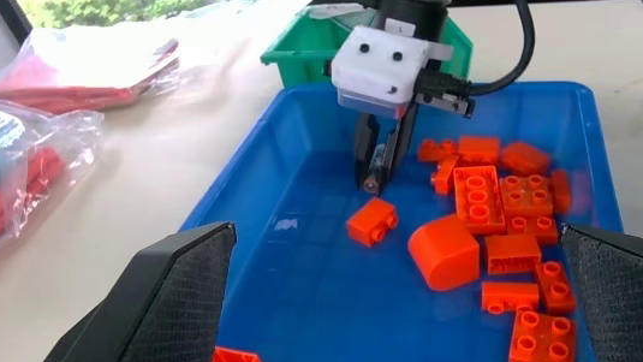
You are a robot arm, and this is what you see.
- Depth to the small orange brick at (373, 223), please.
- 0.310 m.
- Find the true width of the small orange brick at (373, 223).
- 0.033 m.
